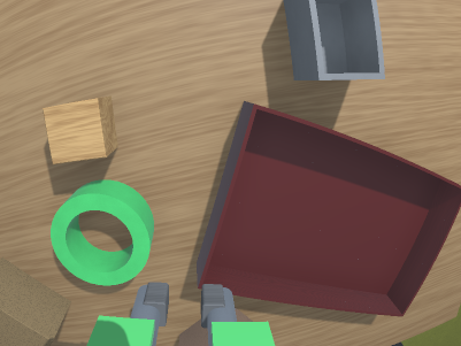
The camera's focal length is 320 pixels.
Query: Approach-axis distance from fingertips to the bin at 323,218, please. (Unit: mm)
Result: About 223mm.
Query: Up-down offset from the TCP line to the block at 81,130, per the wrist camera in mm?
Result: 66mm up.
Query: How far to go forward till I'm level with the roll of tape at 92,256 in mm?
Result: About 199mm.
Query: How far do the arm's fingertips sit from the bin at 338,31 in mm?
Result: About 321mm.
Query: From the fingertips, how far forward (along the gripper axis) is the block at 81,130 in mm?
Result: About 157mm.
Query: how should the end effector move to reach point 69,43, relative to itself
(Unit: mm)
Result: 131mm to the left, then 160mm up, then 208mm forward.
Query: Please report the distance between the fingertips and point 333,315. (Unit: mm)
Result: About 383mm.
